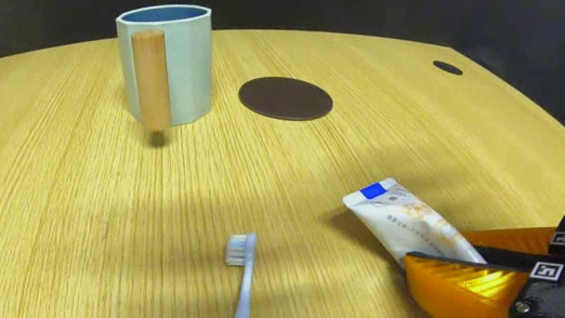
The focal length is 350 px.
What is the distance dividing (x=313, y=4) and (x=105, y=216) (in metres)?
0.520

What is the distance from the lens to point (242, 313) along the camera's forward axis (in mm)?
170

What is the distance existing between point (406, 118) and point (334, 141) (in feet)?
0.384

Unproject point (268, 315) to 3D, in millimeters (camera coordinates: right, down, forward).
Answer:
(-5, 99, 176)

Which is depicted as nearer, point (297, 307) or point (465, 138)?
point (297, 307)

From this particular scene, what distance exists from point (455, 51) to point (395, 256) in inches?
26.44

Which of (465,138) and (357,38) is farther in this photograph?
(357,38)

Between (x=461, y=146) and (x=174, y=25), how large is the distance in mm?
318

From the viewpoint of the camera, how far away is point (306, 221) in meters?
0.239

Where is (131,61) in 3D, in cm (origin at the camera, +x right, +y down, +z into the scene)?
(-12.0, -9.6, 25.7)

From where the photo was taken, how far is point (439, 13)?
1.959 ft

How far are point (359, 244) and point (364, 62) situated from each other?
365mm

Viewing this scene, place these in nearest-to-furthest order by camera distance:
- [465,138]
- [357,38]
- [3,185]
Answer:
[3,185] → [465,138] → [357,38]

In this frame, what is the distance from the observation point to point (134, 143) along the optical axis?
0.286m

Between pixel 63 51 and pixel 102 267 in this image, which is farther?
pixel 63 51

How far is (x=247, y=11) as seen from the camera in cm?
53.3

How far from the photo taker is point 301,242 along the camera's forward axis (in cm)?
22.3

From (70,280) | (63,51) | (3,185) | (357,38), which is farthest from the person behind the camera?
(357,38)

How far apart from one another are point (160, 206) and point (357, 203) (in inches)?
5.30

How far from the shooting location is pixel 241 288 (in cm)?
18.5

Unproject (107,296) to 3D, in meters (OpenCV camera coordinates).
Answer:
(-0.100, 0.091, 0.167)

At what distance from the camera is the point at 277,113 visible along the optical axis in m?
0.347

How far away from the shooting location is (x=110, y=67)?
0.411 meters
